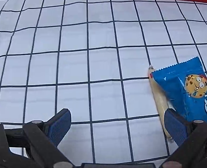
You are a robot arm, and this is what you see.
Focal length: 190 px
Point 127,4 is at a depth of 27.5 cm.
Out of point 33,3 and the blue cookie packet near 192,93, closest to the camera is the blue cookie packet near 192,93.
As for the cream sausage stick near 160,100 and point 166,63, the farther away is point 166,63.
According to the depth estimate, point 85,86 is 21.3 cm from the camera.
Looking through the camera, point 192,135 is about 8.3 cm away.
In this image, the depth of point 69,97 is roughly 20.7 cm.
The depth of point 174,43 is 24.0 cm.
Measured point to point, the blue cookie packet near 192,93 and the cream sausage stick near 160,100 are 4.1 cm apart.
